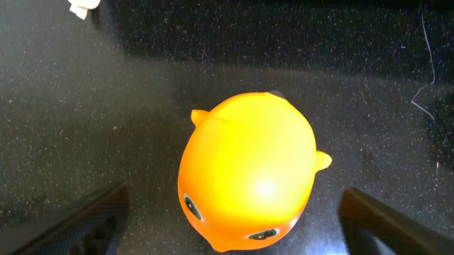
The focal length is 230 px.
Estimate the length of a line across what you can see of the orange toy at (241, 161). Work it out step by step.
Physical size ≈ 5.7 cm
Endpoints: (209, 111), (287, 232)
Size in the image = √((287 - 209)² + (232 - 111)²) = 144 px
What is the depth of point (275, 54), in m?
0.24
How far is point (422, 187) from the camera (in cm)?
19.7
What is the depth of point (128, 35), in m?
0.27
